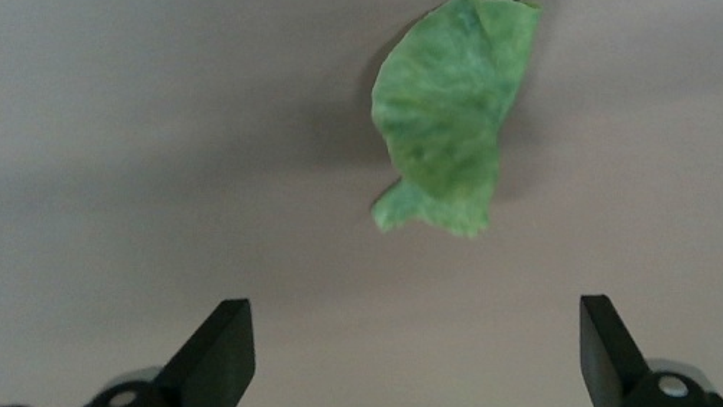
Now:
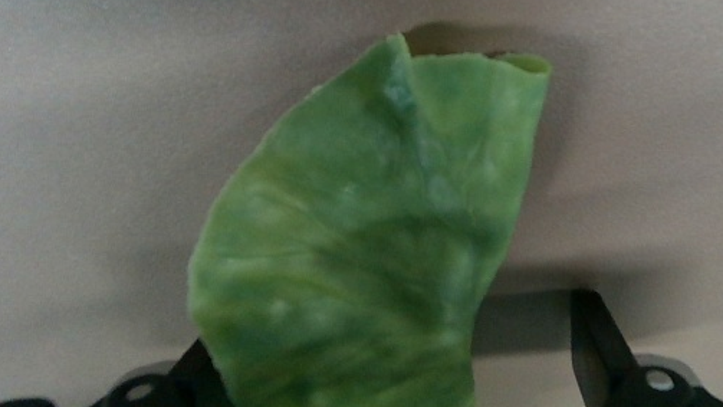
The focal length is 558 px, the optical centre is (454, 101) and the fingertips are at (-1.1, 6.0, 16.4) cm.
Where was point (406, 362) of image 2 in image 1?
[466, 143]
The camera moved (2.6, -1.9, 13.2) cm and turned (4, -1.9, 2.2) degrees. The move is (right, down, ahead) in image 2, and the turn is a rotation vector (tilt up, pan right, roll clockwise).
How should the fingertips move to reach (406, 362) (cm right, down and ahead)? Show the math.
Same point in image 1: (466, 143)
Lens distortion: small
With the camera's turn undone = (466, 143) rotated by (-4, 1.9, -2.2) degrees = (487, 182)
Shift in y = 182 - 362 = -180 px
Pixels from centre = 182 - 101 = 81 px
Depth = (focal length * move down - pixels from centre * move ahead) / shift = (558 * (-1.9) - 81 * 13.2) / (-180) = (-1060.2 - 1069.2) / (-180) = -2129.4 / (-180) = 11.8 cm
Right of the camera = (x - centre x) * depth / focal length = (406 - 454) * 11.8 / 558 = -1.0 cm
Down from the camera = (y - centre y) * depth / focal length = (362 - 101) * 11.8 / 558 = 5.5 cm
Offset = (right, down, depth) - fingertips = (-1.0, 5.5, 11.8) - (-1.1, 6.0, 16.4) = (0.1, -0.5, -4.6) cm
Between the fingers? maybe
